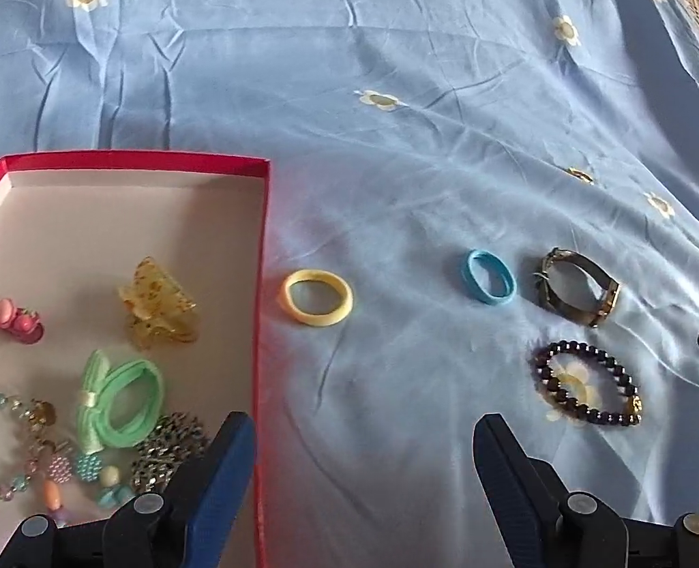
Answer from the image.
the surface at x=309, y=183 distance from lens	28.9 cm
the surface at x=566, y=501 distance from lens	6.9 cm
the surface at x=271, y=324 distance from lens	21.5 cm
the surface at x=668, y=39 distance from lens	46.8 cm
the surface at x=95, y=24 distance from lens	29.5 cm
